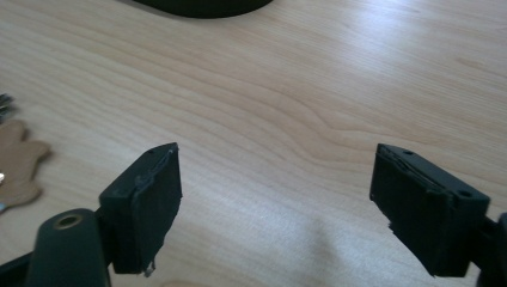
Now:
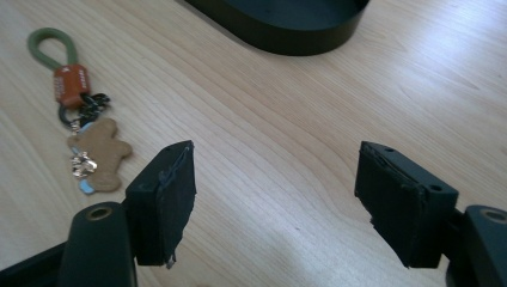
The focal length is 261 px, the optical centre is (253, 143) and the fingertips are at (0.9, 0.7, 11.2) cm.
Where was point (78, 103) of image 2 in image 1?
out of view
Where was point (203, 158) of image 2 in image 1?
[143, 138]
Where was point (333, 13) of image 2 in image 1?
out of view
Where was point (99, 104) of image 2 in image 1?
[3, 107]
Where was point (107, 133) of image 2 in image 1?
[14, 137]
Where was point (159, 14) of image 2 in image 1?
[67, 5]
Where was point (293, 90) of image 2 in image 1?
[234, 48]
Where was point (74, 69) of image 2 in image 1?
out of view
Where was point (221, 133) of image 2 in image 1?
[161, 107]
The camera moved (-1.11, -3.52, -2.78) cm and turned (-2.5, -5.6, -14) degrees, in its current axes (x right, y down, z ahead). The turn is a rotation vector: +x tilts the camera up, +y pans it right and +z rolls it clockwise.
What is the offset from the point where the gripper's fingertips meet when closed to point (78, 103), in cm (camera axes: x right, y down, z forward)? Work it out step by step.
Match in image 1: out of view, so can't triangulate
Depth ≈ 19.6 cm
Right of the camera ≈ -13.3 cm
Down from the camera ≈ -3.0 cm
From the fingertips = (right, down, depth) - fingertips = (-13.3, -3.0, 19.6) - (0.9, 0.7, 11.2) = (-14.2, -3.7, 8.4) cm
Between the fingers? no
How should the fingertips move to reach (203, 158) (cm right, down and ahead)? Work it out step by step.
Match in image 1: (143, 138)
Lens distortion: small
Corrected for the turn = (143, 138) rotated by (2.5, 5.6, 14) degrees = (177, 104)
Shift in y = 104 - 158 = -54 px
Pixels from centre = 104 - 143 = -39 px
Depth = (focal length * move down - pixels from centre * move ahead) / shift = (261 * (-3.52) - (-39) * (-2.78)) / (-54) = (-918.72 - 108.42) / (-54) = -1027.14 / (-54) = 19.0 cm
Right of the camera = (x - centre x) * depth / focal length = (203 - 253) * 19.0 / 261 = -3.6 cm
Down from the camera = (y - centre y) * depth / focal length = (158 - 143) * 19.0 / 261 = 1.1 cm
From the fingertips = (right, down, depth) - fingertips = (-3.6, 1.1, 19.0) - (0.9, 0.7, 11.2) = (-4.5, 0.4, 7.8) cm
Between the fingers? no
